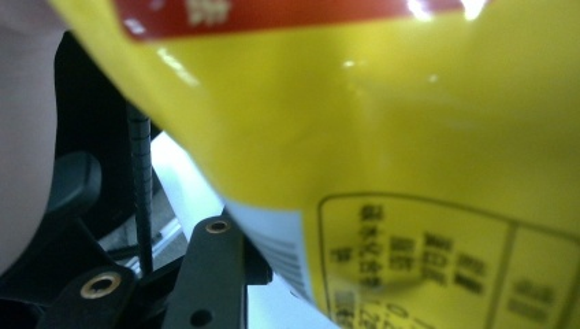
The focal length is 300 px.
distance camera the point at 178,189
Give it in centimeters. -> 33.4 cm
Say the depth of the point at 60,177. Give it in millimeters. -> 260 mm
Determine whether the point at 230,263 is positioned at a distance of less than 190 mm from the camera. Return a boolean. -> True
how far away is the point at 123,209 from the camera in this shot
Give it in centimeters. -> 124.1 cm
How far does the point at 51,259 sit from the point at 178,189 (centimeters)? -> 12.7 cm
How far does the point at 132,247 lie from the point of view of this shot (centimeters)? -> 124.5 cm
